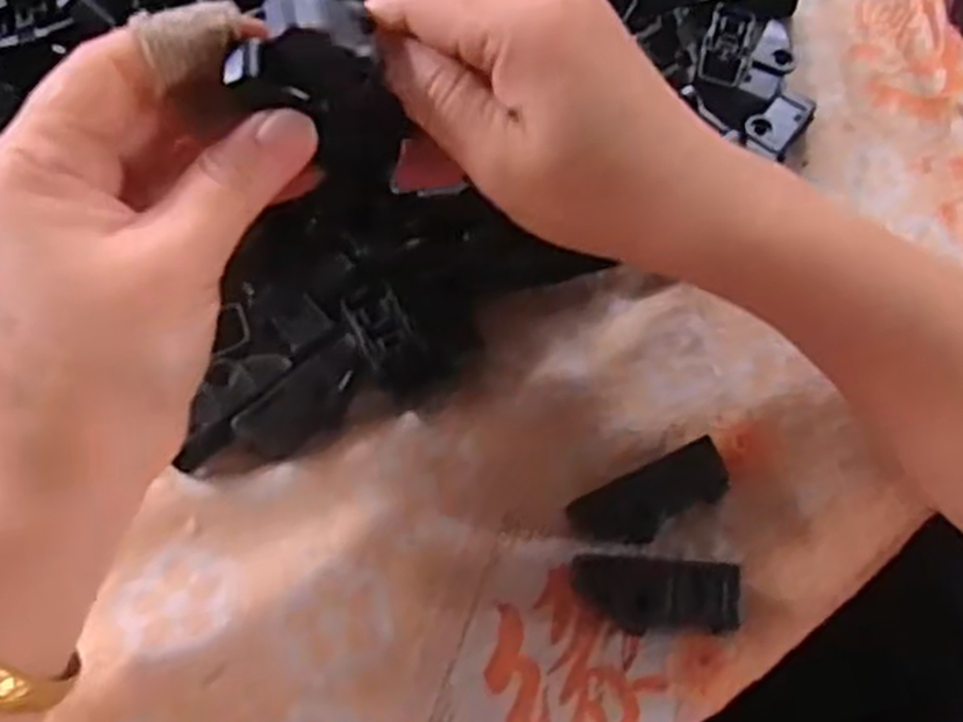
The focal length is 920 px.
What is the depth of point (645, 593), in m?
0.270
